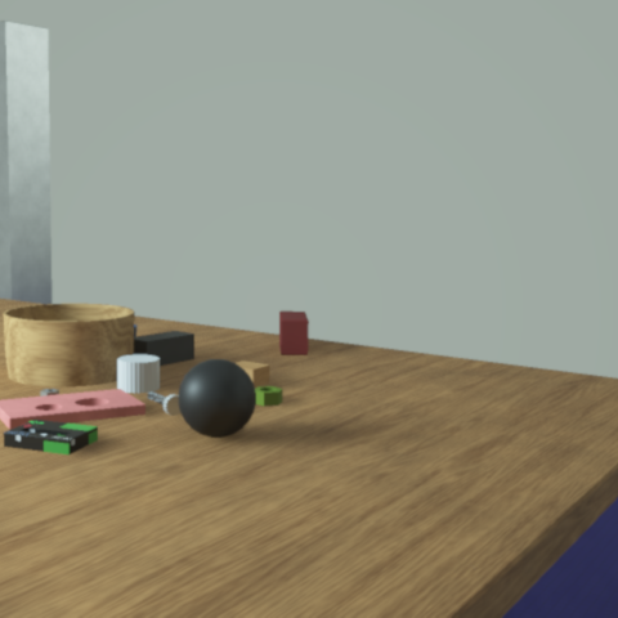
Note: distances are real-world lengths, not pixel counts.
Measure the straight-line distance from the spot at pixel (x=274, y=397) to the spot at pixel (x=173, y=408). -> 10.5 centimeters
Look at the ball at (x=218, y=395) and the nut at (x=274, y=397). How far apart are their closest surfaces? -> 8.4 centimeters
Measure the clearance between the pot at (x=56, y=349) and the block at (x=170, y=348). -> 1.0 centimeters
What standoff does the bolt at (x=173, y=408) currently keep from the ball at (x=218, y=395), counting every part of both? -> 4.8 centimeters
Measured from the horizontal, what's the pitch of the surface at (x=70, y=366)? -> 86 degrees
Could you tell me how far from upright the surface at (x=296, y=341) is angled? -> 0 degrees
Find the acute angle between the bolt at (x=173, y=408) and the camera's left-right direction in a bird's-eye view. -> 53 degrees
